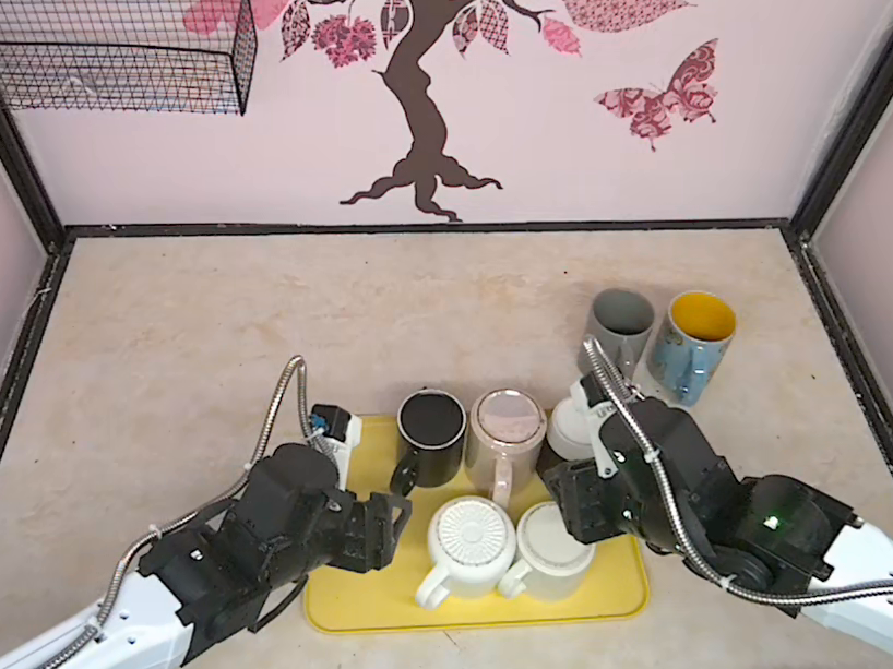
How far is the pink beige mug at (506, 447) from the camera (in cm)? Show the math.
True size ≈ 13.2 cm
Opposite edges: (506, 386), (506, 508)
Size in pixels = 508 - 386 = 122 px
Focal length ≈ 790 px
Distance = focal length × true size / size in pixels = 790 × 13.2 / 122 = 85.5 cm
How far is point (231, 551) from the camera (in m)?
0.62
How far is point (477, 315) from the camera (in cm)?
113.3
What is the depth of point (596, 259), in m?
1.21
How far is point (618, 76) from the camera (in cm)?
110.8
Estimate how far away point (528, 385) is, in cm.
105.5
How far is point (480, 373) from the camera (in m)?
1.07
